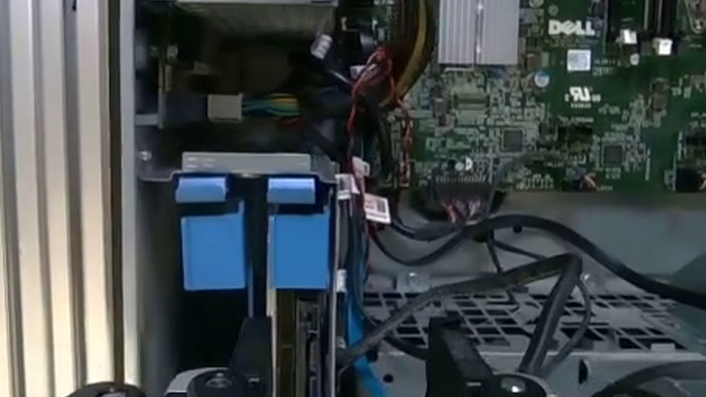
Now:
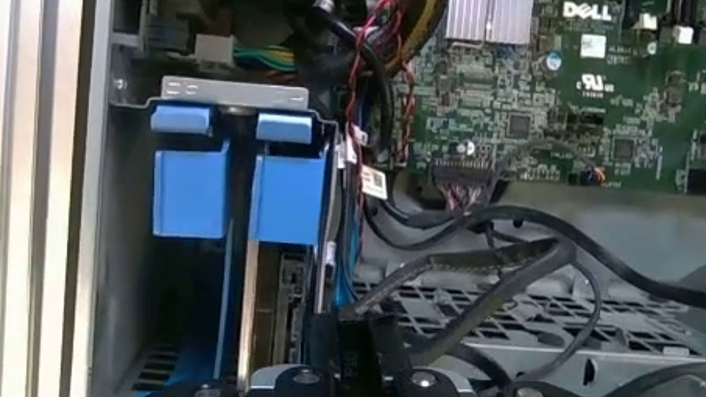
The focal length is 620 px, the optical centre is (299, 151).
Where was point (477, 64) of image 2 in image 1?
[470, 85]
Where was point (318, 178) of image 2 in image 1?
[324, 229]
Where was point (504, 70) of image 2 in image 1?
[495, 89]
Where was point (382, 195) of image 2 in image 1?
[386, 219]
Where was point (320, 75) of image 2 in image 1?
[322, 116]
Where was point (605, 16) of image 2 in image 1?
[589, 31]
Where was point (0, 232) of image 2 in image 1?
[42, 267]
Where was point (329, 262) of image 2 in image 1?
[340, 289]
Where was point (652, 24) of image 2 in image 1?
[632, 39]
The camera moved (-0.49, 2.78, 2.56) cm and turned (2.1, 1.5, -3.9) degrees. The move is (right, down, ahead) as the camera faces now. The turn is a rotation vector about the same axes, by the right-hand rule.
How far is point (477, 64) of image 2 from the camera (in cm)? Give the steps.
Same point in image 1: (470, 85)
Lens distortion: small
Without the rotation = (470, 85) rotated by (-2.1, -1.5, 3.9) degrees = (455, 119)
Disparity in y = 119 - 64 = 55 px
Pixels from centre = 119 - 151 = -32 px
Depth = (focal length × move down - pixels from centre × move ahead) / disparity = (620 × 2.78 - (-32) × 2.56) / 55 = (1723.6 - (-81.92)) / 55 = 1805.52 / 55 = 32.8 cm
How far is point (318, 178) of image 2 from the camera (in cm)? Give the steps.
Same point in image 1: (324, 229)
Lens distortion: small
Without the rotation = (324, 229) rotated by (-2.1, -1.5, 3.9) degrees = (302, 253)
Disparity in y = 253 - 178 = 75 px
Pixels from centre = 253 - 151 = 102 px
Depth = (focal length × move down - pixels from centre × move ahead) / disparity = (620 × 2.78 - 102 × 2.56) / 75 = (1723.6 - 261.12) / 75 = 1462.48 / 75 = 19.5 cm
